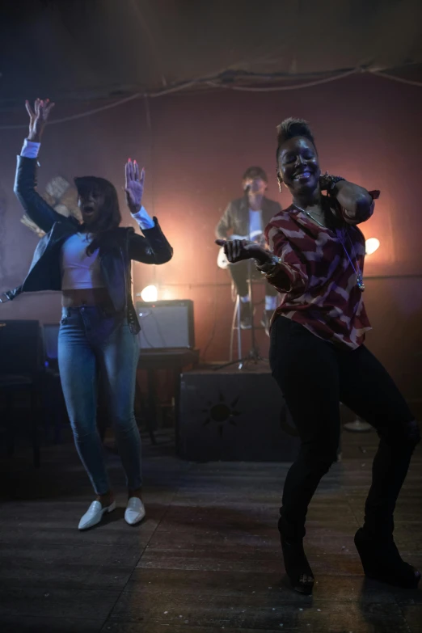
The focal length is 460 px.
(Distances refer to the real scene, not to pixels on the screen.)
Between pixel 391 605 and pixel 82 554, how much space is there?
1144 millimetres

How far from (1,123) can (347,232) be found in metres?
4.98

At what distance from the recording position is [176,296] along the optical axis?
485 centimetres

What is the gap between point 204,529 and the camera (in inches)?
79.9

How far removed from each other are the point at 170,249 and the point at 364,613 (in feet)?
5.28

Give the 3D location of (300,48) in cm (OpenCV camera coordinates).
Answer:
(85, -255, 433)

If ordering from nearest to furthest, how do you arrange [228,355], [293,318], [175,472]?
[293,318] < [175,472] < [228,355]

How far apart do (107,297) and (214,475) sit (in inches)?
55.7

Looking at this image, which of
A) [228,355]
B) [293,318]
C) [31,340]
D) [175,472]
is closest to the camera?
[293,318]

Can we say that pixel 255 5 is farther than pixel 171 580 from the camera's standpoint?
Yes

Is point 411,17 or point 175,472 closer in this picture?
point 175,472

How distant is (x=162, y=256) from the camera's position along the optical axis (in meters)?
2.18

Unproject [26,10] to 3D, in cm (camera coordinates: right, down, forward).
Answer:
(-147, -243, 363)

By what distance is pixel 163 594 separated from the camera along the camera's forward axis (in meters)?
1.50

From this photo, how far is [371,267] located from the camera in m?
4.59

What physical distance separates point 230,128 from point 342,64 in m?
1.27

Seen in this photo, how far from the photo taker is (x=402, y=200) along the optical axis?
459 centimetres

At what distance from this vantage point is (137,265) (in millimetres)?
5008

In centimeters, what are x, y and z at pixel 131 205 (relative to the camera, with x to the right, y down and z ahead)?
(-36, -50, 206)

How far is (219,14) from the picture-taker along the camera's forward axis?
12.5ft

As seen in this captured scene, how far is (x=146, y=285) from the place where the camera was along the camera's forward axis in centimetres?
495

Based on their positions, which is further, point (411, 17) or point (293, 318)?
point (411, 17)

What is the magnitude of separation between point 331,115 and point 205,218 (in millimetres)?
1678
